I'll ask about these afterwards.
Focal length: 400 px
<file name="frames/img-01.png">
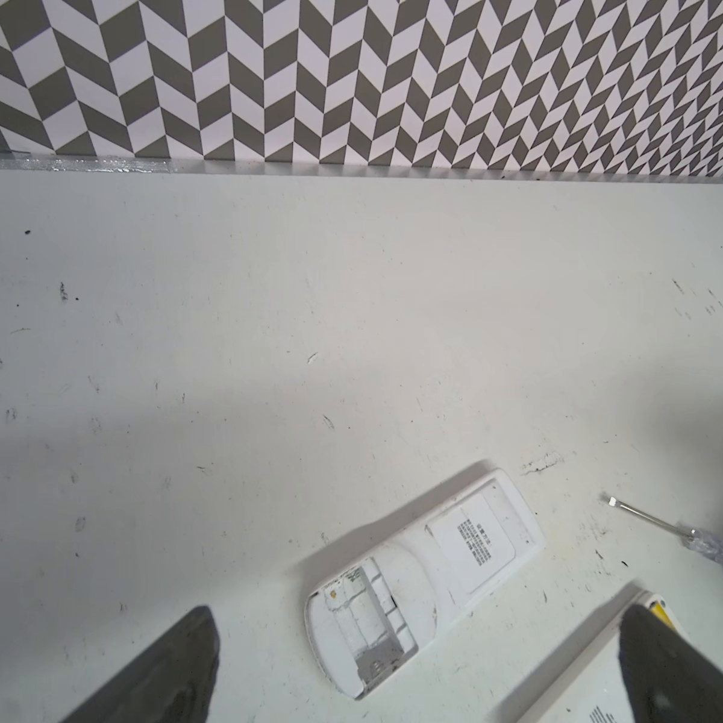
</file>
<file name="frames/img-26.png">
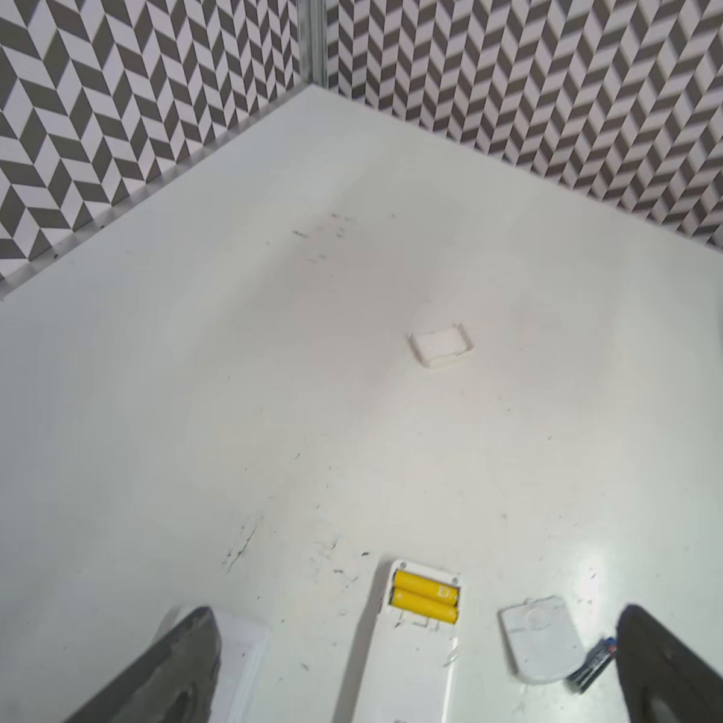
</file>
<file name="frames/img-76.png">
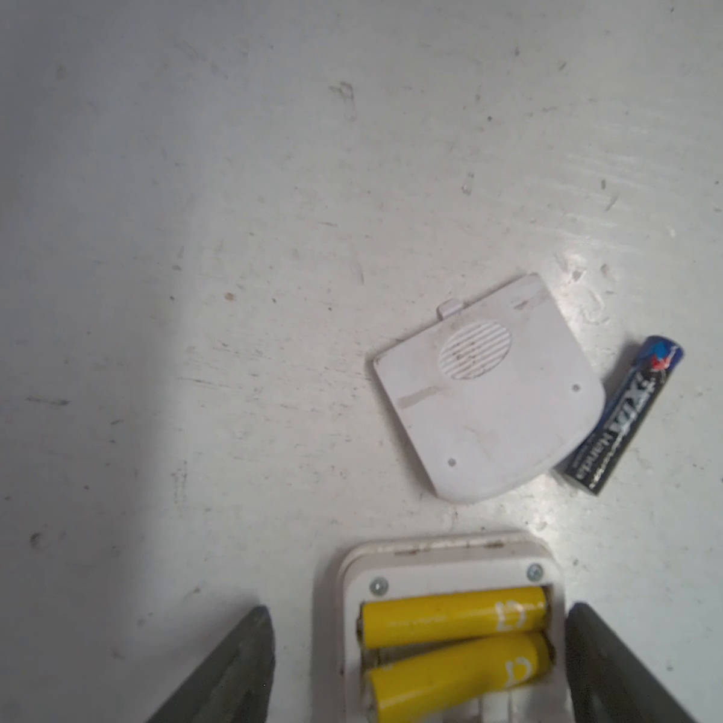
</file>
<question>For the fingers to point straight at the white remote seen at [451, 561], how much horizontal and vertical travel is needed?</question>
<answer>0.4 in right, then 0.6 in up</answer>
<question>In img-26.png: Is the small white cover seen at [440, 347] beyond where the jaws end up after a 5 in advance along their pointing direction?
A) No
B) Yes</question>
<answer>B</answer>
